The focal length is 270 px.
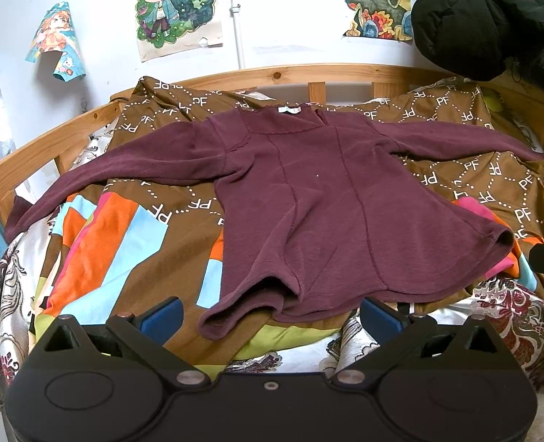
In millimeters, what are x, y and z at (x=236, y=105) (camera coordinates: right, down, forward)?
(-81, -268, 589)

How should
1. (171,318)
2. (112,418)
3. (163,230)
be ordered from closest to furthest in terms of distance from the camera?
(112,418) < (171,318) < (163,230)

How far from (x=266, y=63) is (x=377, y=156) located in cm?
46.8

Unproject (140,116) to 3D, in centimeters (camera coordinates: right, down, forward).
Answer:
(-26.1, -21.1, 47.0)

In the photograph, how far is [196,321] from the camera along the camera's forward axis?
227mm

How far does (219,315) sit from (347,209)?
0.21 meters

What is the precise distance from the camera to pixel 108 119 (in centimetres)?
59.2

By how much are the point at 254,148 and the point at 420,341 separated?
473mm

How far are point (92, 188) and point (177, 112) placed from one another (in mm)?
252

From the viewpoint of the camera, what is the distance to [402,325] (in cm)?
9.2

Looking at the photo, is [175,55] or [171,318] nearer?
[171,318]

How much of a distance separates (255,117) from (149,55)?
44.4 cm

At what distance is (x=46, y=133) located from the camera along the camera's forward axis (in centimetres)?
36.6

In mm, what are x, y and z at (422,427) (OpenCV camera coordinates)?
(30, 40, 36)

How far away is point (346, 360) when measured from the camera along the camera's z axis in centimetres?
18.0

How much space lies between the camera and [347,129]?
1.669ft

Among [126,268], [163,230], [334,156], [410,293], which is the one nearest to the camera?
[410,293]

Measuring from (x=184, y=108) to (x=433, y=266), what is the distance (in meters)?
0.52

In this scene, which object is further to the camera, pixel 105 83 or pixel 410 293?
pixel 105 83

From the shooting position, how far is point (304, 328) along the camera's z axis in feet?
0.73

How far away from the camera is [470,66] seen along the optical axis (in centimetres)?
41.7

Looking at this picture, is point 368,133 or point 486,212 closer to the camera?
point 486,212

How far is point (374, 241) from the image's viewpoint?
288mm
